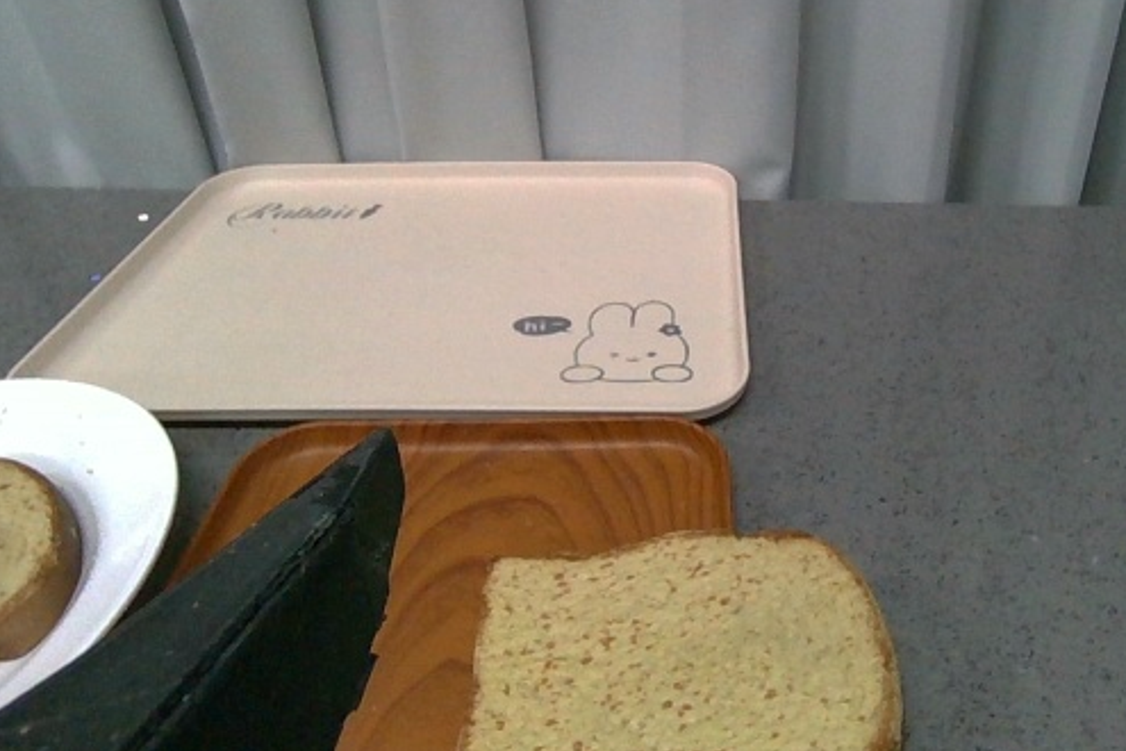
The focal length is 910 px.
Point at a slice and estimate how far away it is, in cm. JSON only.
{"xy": [685, 656], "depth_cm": 30.2}
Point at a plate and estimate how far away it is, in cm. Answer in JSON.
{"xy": [98, 447], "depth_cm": 39.5}
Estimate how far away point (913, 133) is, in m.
0.62
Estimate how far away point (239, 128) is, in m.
0.63
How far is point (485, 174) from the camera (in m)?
0.65
